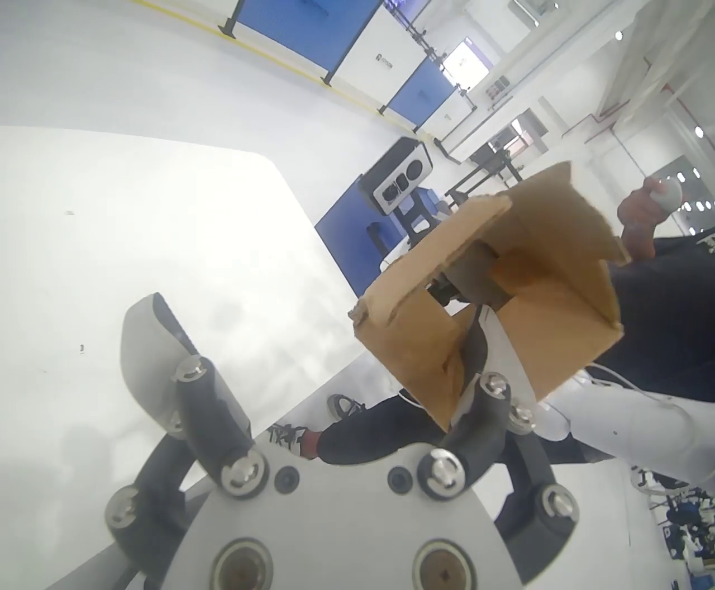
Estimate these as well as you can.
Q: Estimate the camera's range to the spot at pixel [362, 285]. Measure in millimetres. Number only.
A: 728
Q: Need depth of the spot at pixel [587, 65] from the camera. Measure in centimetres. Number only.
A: 465.1
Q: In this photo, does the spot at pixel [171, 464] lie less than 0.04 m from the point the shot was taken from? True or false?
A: False
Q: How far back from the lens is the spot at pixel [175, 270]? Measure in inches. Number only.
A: 16.8
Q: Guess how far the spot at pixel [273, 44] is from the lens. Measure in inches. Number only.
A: 106.9
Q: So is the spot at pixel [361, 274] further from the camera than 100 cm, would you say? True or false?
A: False
